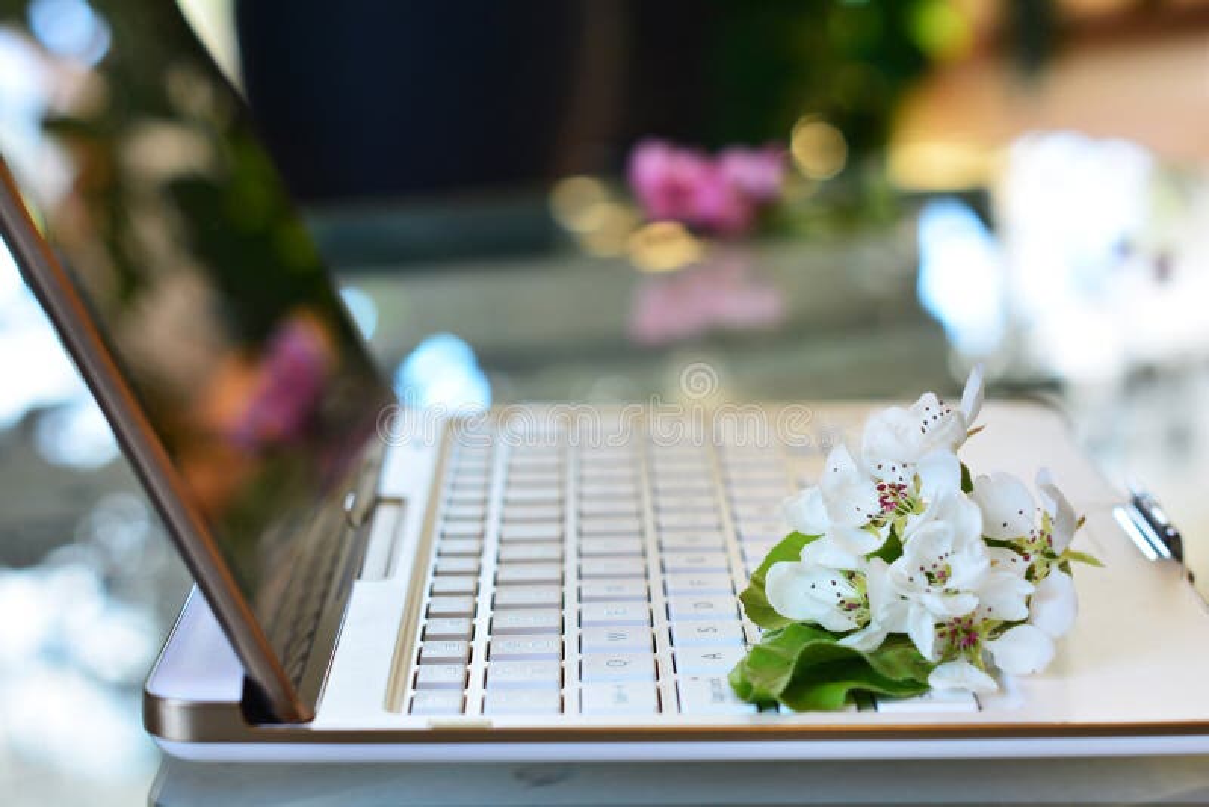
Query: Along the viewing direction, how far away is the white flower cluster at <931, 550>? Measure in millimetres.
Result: 366 mm
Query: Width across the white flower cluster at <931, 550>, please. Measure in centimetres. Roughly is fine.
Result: 6 cm
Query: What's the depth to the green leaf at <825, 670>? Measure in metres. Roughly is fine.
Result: 0.37 m
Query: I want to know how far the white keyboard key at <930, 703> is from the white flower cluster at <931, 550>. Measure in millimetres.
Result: 28 mm
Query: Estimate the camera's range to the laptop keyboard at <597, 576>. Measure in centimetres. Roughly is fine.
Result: 42 cm
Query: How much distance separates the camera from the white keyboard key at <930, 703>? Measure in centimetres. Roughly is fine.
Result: 36 cm
